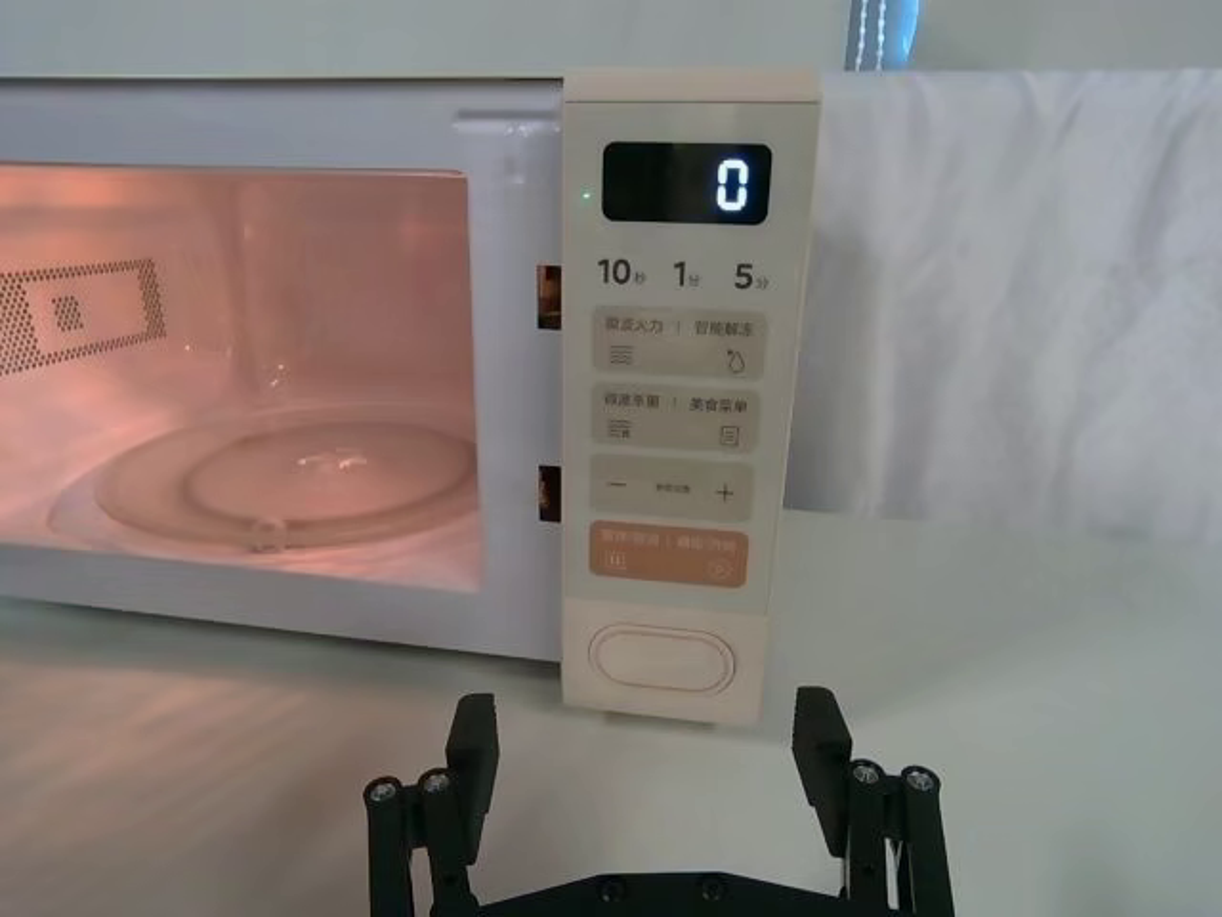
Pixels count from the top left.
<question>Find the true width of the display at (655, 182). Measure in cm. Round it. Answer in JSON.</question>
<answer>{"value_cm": 2}</answer>
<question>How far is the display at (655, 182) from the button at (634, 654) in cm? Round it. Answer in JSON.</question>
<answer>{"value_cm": 17}</answer>
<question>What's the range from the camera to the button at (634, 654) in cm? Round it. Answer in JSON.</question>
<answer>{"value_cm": 30}</answer>
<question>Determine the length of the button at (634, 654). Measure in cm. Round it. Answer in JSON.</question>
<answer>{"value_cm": 6}</answer>
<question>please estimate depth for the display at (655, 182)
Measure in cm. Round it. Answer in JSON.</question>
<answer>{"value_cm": 24}</answer>
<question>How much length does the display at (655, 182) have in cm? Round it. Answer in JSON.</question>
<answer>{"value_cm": 5}</answer>
